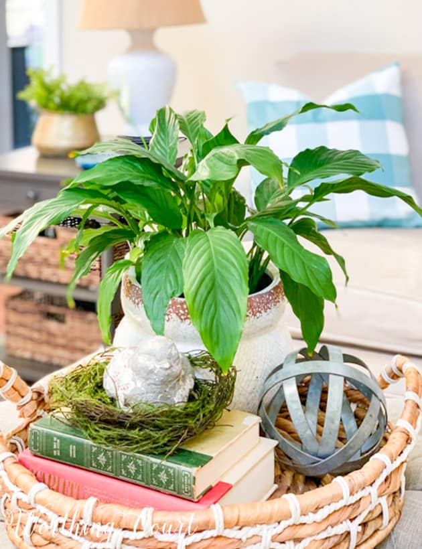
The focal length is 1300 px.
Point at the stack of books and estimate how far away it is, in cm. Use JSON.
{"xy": [157, 477], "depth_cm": 138.3}
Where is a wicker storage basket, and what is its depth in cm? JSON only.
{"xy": [49, 329], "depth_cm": 315.8}
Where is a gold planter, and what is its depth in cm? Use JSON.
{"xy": [63, 132], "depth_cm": 312.6}
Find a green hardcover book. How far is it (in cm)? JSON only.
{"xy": [153, 468], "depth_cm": 138.5}
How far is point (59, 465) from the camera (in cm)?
143.7
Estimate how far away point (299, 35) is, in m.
3.280
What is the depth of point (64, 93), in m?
3.132
